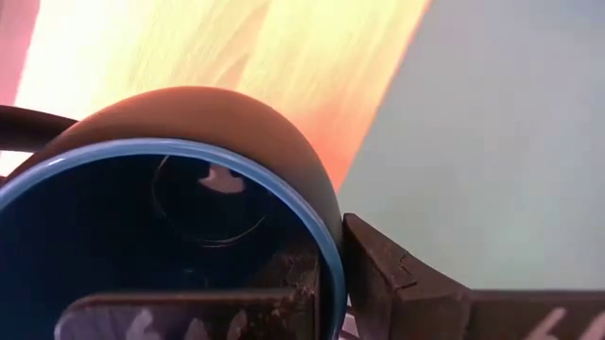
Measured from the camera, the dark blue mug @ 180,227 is 0.140 m away.
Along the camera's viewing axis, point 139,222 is 0.129 m out.
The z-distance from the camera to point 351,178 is 0.321 m.
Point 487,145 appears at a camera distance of 0.308 m.
